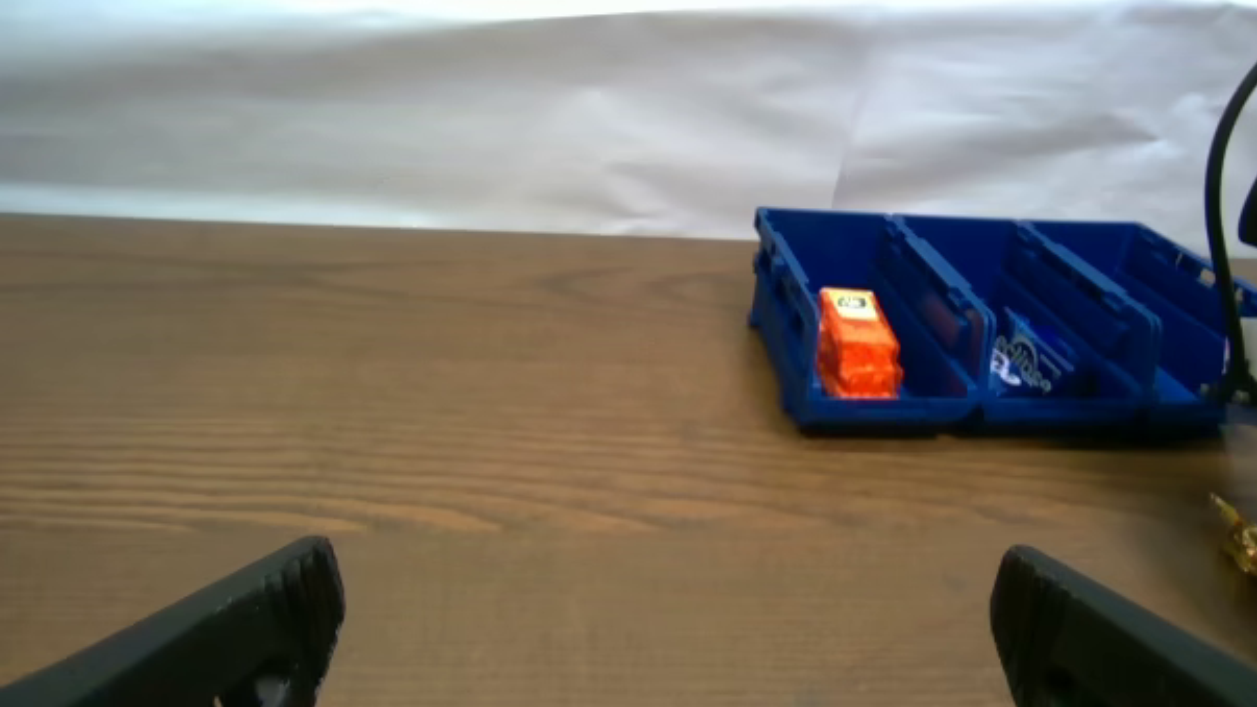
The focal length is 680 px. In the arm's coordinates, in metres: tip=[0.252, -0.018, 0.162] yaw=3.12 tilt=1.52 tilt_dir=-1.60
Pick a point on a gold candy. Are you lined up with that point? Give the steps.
Gold candy: at (1247, 539)
Where the gripper would land if it went straight down: below the picture
Gap right in the picture ≈ 0.292 m
Gap up in the picture ≈ 0.186 m
Picture right, in the arm's axes = (cos(yaw), sin(yaw)) = (cos(3.12), sin(3.12)) = (-1.000, 0.022)
Picture up, in the arm's axes = (-sin(yaw), cos(yaw)) = (-0.022, -1.000)
Move = gap right · picture right + gap up · picture up = 0.292 · (-1.000, 0.022) + 0.186 · (-0.022, -1.000) = (-0.296, -0.180) m
Goal = tip + move = (0.252, -0.018) + (-0.296, -0.180) = (-0.044, -0.198) m
Distance to move = √((-0.296)² + (-0.180)²) = 0.346 m
Lined up (within 0.02 m)? 0.346 ≥ 0.02, so no
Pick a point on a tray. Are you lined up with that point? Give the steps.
Tray: at (782, 324)
Where the gripper would land if it went straight down: below the picture
Gap right in the picture ≈ 0.070 m
Gap up in the picture ≈ 0.302 m
Picture right, in the arm's axes = (cos(yaw), sin(yaw)) = (cos(3.12), sin(3.12)) = (-1.000, 0.022)
Picture up, in the arm's axes = (-sin(yaw), cos(yaw)) = (-0.022, -1.000)
Move = gap right · picture right + gap up · picture up = 0.070 · (-1.000, 0.022) + 0.302 · (-0.022, -1.000) = (-0.077, -0.300) m
Goal = tip + move = (0.252, -0.018) + (-0.077, -0.300) = (0.175, -0.318) m
Distance to move = √((-0.077)² + (-0.300)²) = 0.310 m
Lined up (within 0.02 m)? 0.310 ≥ 0.02, so no
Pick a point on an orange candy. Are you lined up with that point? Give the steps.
Orange candy: at (859, 345)
Where the gripper would land if it went straight down: below the picture
Gap right in the picture ≈ 0.116 m
Gap up in the picture ≈ 0.291 m
Picture right, in the arm's axes = (cos(yaw), sin(yaw)) = (cos(3.12), sin(3.12)) = (-1.000, 0.022)
Picture up, in the arm's axes = (-sin(yaw), cos(yaw)) = (-0.022, -1.000)
Move = gap right · picture right + gap up · picture up = 0.116 · (-1.000, 0.022) + 0.291 · (-0.022, -1.000) = (-0.122, -0.288) m
Goal = tip + move = (0.252, -0.018) + (-0.122, -0.288) = (0.130, -0.306) m
Distance to move = √((-0.122)² + (-0.288)²) = 0.313 m
Lined up (within 0.02 m)? 0.313 ≥ 0.02, so no
